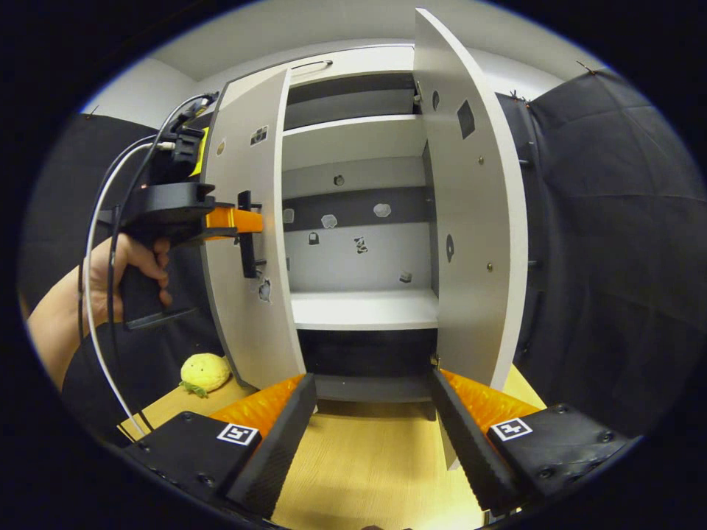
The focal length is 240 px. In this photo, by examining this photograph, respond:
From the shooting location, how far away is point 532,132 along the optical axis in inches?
17.07

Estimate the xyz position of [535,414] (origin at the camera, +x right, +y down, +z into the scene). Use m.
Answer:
(0.072, 0.069, 0.054)

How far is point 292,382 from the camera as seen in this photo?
0.422ft

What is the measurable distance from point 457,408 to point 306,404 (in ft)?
0.285

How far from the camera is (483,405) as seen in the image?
8.3cm

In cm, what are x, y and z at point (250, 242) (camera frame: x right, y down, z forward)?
(-12.1, -3.0, 25.8)

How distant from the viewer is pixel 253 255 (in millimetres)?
261

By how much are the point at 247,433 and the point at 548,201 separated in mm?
763

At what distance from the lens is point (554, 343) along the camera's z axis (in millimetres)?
499

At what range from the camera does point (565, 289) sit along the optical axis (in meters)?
0.472

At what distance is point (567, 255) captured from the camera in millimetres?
462

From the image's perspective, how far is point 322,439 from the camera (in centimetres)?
32.8

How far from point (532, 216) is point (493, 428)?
25.70 inches

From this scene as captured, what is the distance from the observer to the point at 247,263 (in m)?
0.259

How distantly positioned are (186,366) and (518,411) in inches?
26.90

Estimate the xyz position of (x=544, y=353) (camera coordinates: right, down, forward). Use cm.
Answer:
(61.2, 32.4, 52.3)
